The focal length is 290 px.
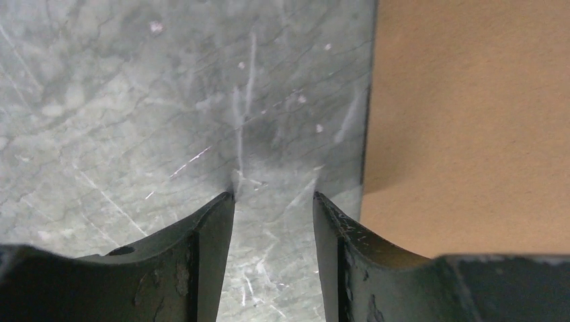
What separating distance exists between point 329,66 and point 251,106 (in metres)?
0.036

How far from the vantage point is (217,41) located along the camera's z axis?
10.7 cm

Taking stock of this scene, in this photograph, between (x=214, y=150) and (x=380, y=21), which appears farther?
(x=214, y=150)

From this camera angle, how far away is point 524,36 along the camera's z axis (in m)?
0.105

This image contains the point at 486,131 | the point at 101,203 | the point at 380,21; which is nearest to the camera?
the point at 380,21

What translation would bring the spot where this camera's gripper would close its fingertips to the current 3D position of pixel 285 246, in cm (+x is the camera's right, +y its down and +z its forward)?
(0.7, 3.3, 2.4)

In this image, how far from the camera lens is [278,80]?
0.380 feet

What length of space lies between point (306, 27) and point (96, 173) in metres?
0.122

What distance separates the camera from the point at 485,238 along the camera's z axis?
0.552 ft

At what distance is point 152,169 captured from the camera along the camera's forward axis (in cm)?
14.2

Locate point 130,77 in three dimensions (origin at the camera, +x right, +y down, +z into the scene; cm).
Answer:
(-6.2, -3.4, 11.5)

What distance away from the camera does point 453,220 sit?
160 mm

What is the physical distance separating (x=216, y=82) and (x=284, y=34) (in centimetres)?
3.3

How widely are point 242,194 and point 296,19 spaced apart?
87 mm

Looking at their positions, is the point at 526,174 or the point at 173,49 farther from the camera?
the point at 526,174

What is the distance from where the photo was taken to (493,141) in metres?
0.131

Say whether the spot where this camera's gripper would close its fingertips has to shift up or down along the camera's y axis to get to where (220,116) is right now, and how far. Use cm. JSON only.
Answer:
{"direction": "up", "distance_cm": 3.7}

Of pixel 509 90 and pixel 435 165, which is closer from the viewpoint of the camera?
pixel 509 90

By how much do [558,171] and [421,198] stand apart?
0.065 m

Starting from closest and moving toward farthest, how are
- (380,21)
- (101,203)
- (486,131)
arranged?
(380,21), (486,131), (101,203)

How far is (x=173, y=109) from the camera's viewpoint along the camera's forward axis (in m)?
0.123

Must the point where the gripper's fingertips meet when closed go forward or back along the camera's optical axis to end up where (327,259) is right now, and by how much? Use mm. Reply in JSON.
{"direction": "back", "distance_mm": 50}

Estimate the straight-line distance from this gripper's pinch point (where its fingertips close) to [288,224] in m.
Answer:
0.023

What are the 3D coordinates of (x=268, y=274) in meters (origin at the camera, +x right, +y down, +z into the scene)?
(-0.010, 0.074, 0.190)

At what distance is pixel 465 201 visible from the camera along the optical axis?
15.2cm

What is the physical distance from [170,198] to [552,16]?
6.99 inches

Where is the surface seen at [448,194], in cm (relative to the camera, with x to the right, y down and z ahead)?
(8.5, 1.6, 14.9)
